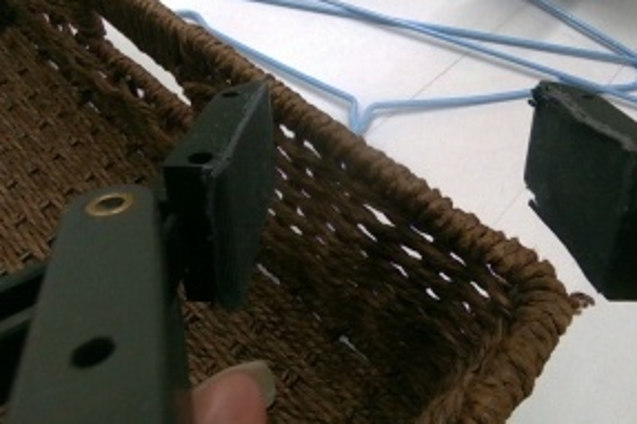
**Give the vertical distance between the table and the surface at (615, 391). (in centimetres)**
Its height is 0.0 centimetres.

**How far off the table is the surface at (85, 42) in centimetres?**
Its height is 6.1 centimetres.

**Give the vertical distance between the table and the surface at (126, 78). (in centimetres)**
It's 5.9 centimetres up.

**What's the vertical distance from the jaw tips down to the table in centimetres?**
The drop is 14.1 centimetres.

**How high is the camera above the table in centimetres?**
The camera is at 22.2 centimetres.

